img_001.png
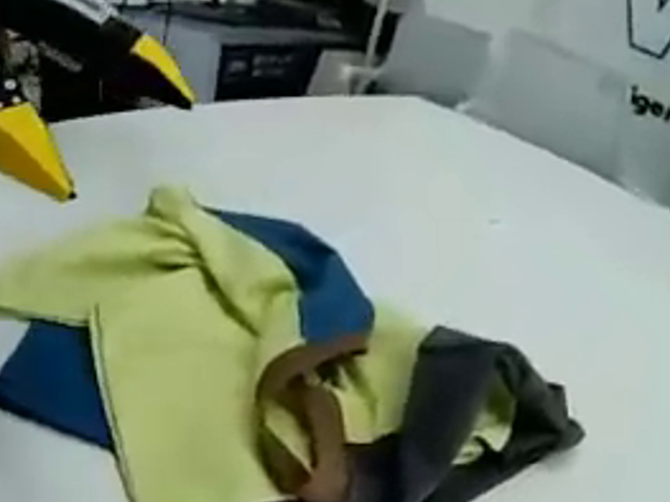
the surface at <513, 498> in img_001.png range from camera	25.9 cm
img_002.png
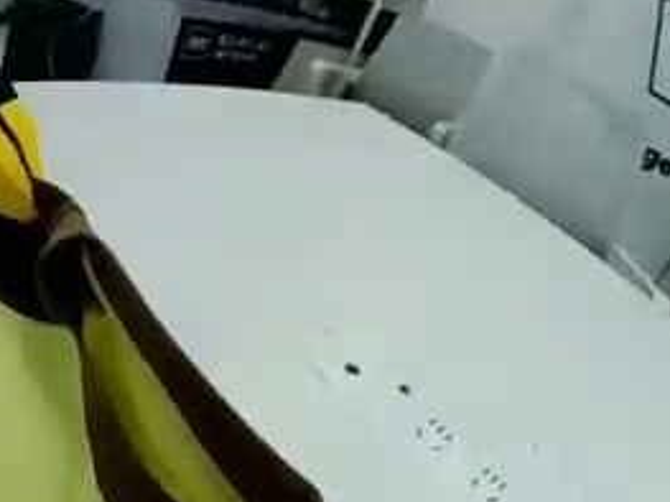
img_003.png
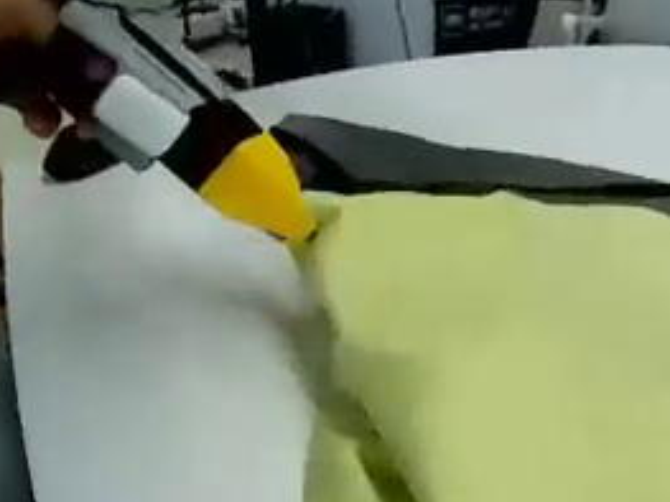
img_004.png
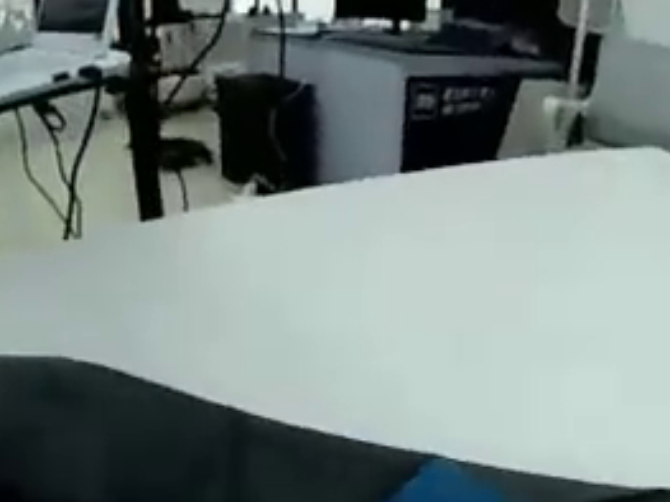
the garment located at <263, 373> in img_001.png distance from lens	27.5 cm
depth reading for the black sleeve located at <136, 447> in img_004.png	20.1 cm
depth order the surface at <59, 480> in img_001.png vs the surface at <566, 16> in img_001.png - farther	The surface at <566, 16> in img_001.png
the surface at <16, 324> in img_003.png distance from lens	24.3 cm
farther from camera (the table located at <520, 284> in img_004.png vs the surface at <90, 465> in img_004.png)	The table located at <520, 284> in img_004.png
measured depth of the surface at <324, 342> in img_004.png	29.0 cm
